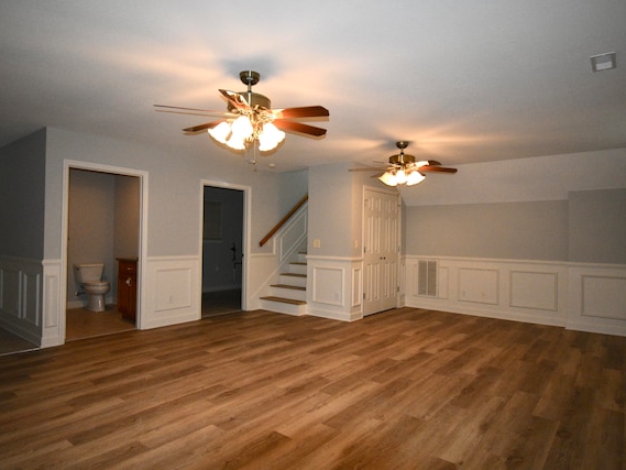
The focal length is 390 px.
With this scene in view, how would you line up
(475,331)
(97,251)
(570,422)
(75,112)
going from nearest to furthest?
(570,422)
(75,112)
(475,331)
(97,251)

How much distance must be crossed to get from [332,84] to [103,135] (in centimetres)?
317

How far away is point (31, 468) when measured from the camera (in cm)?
208

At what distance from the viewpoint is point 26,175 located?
4.69 m

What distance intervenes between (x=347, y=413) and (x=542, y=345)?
10.7 ft

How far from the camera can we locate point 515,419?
9.24 ft

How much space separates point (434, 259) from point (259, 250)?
10.5ft

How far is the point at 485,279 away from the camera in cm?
663

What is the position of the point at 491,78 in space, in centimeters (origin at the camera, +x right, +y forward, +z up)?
(135, 297, 118)

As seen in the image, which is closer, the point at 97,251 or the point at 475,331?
the point at 475,331

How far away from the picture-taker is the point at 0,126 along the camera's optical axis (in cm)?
429

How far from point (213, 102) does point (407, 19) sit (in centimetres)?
193

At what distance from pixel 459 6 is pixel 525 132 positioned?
9.23ft

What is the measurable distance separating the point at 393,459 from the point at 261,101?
8.22 feet

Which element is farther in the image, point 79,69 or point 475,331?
point 475,331

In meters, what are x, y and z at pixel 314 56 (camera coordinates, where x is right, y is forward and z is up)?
(0.01, 2.62, 1.20)

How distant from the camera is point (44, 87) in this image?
316cm

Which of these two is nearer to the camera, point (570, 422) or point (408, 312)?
point (570, 422)

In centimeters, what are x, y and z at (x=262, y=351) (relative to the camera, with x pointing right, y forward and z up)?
(-57, 432, -130)

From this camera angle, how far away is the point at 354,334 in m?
5.19

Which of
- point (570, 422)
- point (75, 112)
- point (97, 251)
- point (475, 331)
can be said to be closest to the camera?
point (570, 422)

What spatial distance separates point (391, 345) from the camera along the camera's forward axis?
4708 mm

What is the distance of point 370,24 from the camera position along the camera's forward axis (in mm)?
2234
